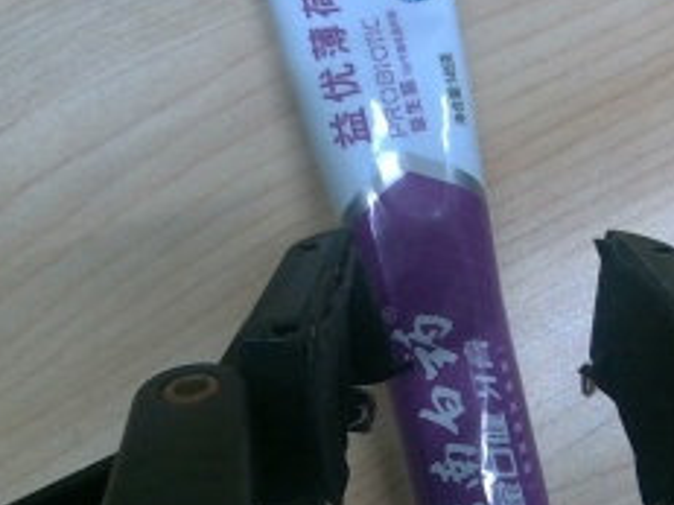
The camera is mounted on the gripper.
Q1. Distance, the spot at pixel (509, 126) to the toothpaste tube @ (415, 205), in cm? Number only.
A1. 3.8

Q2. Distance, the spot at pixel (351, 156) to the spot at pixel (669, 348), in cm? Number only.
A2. 8.0

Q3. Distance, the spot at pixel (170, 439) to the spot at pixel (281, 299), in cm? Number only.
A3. 2.6

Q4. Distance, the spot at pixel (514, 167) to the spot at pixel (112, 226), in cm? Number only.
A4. 9.6

